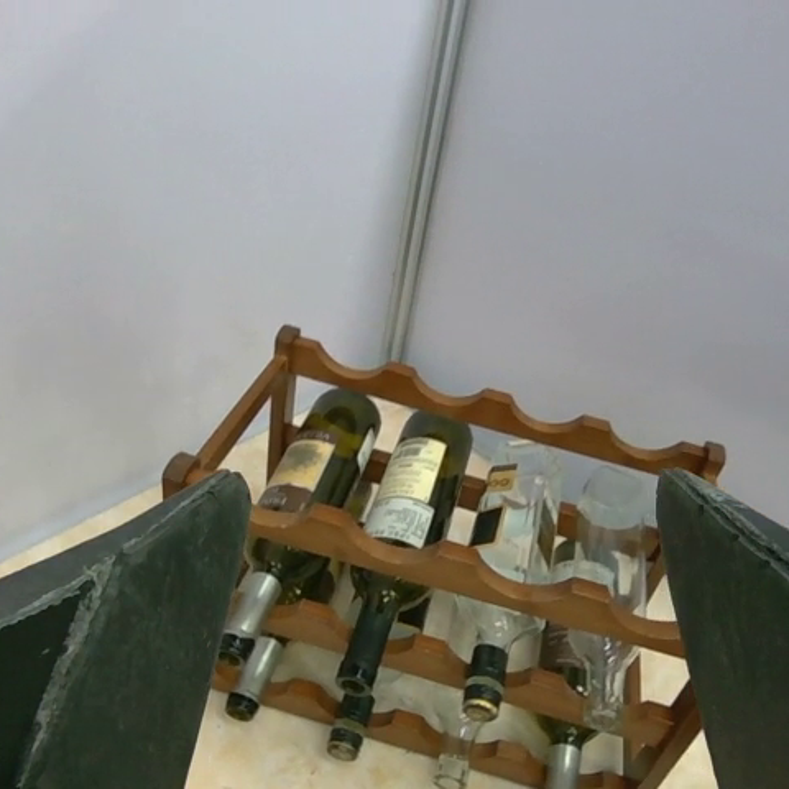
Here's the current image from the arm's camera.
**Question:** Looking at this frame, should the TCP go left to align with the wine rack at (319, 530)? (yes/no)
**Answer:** Yes.

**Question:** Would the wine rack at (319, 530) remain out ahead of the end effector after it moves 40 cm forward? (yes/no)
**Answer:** No.

